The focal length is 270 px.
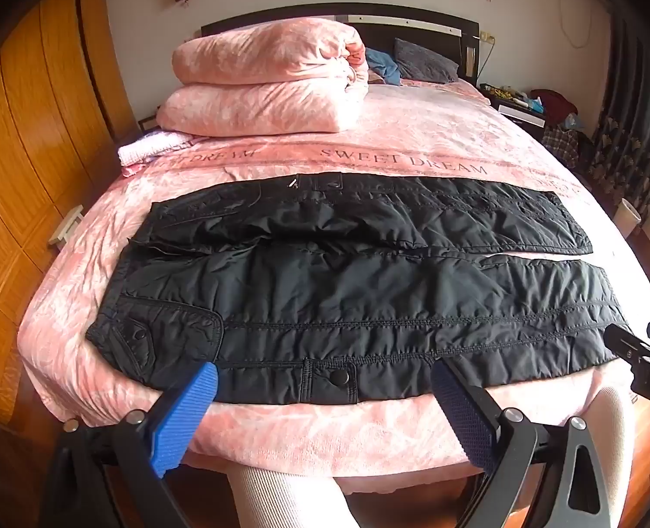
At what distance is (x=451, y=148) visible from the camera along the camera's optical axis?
62.7 cm

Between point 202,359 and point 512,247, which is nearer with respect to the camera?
point 202,359

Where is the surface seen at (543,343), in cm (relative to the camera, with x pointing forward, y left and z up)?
(24.8, -28.7, -9.7)

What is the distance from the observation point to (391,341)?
28.3cm

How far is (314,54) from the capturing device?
55.1cm

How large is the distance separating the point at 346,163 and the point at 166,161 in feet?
1.846

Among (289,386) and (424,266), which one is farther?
(424,266)

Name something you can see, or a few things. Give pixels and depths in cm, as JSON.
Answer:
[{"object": "black pants", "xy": [346, 292], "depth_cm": 32.7}]

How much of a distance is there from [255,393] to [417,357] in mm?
179

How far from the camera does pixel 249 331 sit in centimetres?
29.4

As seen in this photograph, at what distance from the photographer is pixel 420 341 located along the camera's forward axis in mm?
278

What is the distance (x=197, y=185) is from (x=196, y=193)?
7.7 cm

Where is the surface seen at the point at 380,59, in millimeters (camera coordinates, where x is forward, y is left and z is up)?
(1191, -319, 1204)

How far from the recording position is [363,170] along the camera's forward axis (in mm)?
538

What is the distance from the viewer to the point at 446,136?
0.685 meters

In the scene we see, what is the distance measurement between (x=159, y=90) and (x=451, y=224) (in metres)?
2.393

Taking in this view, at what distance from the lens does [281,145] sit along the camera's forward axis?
2.125ft

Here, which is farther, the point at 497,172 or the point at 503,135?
the point at 503,135
